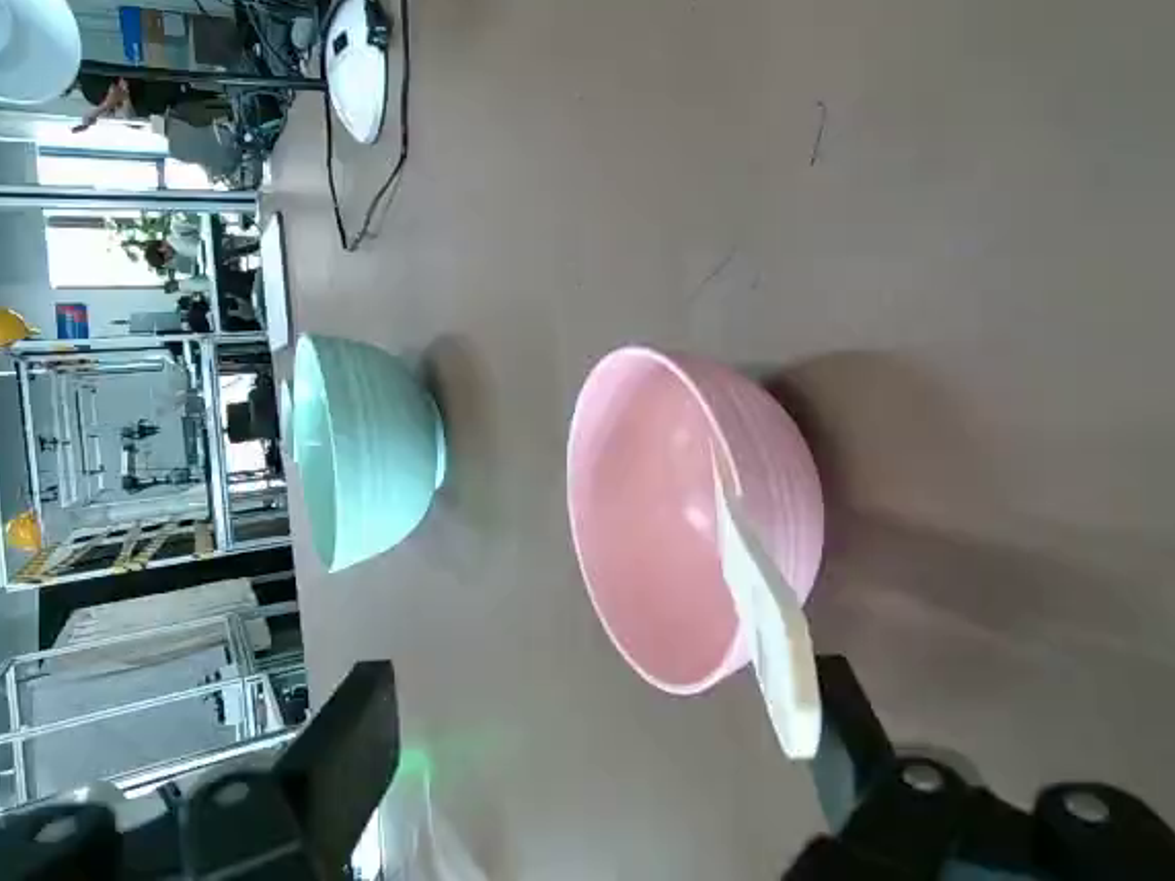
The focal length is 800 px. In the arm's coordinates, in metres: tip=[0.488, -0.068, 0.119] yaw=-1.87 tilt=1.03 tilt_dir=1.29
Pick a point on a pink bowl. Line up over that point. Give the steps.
Pink bowl: pixel (652, 409)
Going straight down, the gripper lands at: (1009, 556)
Error right in the picture ≈ -0.137 m
Error up in the picture ≈ 0.026 m
Picture right, in the arm's axes = (cos(yaw), sin(yaw)) = (cos(-1.87), sin(-1.87)) = (-0.295, -0.956)
Picture up, in the arm's axes = (-sin(yaw), cos(yaw)) = (0.956, -0.295)
Move = error right × picture right + error up × picture up = -0.137 × (-0.295, -0.956) + 0.026 × (0.956, -0.295) = (0.065, 0.123) m
Target = tip + move = (0.488, -0.068) + (0.065, 0.123) = (0.553, 0.055) m
Length of the move = √(0.065² + 0.123²) = 0.139 m
Already lined up (within 0.02 m)? 0.139 ≥ 0.02, so no
